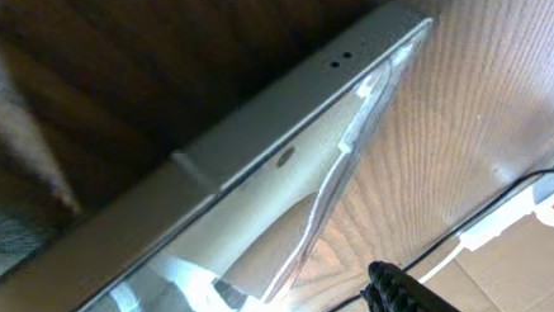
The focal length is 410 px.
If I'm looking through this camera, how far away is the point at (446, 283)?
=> 99.0 centimetres.
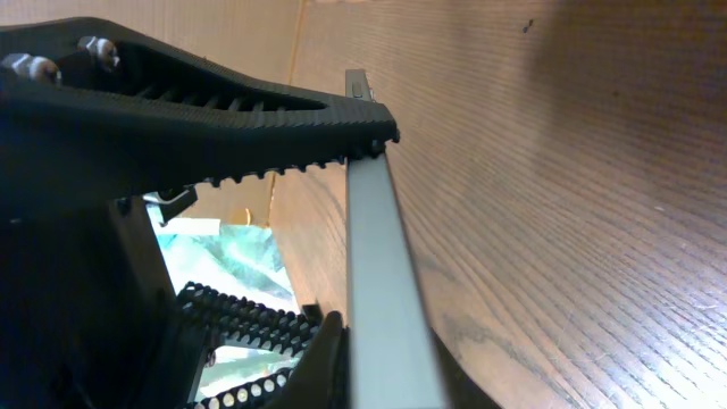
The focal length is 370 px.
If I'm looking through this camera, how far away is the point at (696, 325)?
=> 13.3 centimetres.
